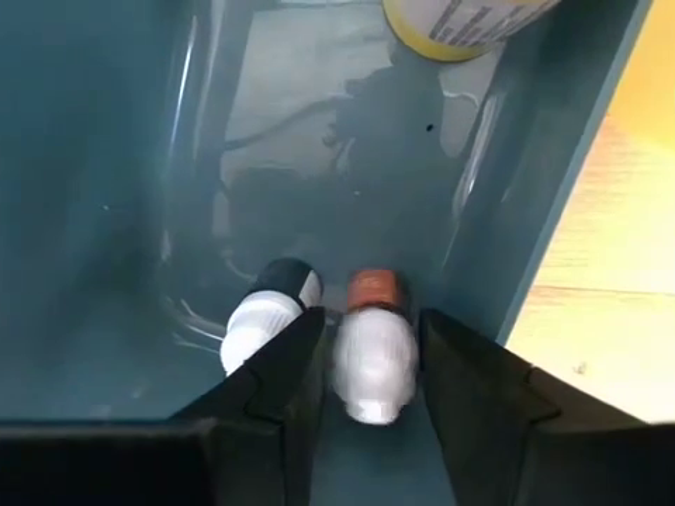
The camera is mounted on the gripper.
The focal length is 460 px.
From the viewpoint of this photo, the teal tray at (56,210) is 9.7 cm away.
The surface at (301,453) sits 7.3 cm from the camera.
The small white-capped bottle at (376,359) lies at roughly 9.1 cm from the camera.
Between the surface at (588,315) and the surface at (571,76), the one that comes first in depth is the surface at (571,76).
